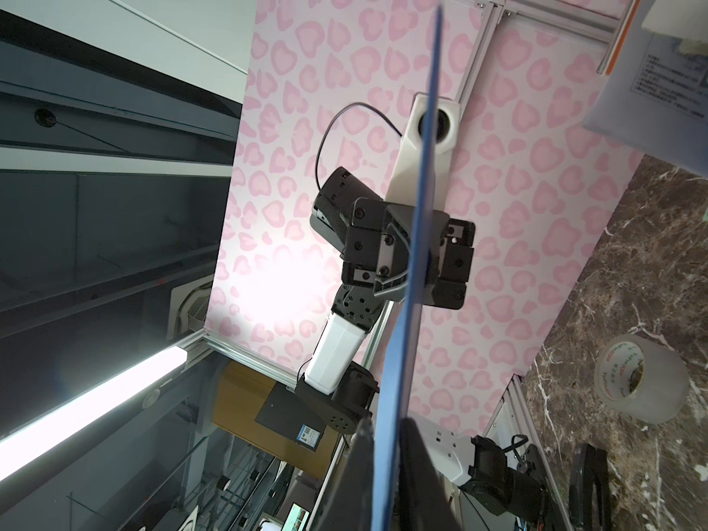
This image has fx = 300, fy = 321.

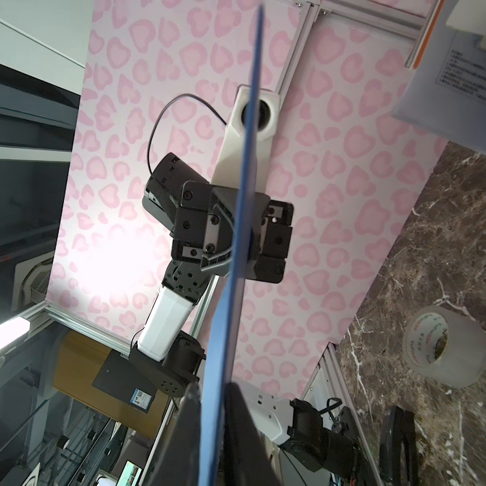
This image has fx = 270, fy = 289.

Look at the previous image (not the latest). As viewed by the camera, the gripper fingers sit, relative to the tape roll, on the left.
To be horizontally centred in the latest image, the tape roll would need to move left.
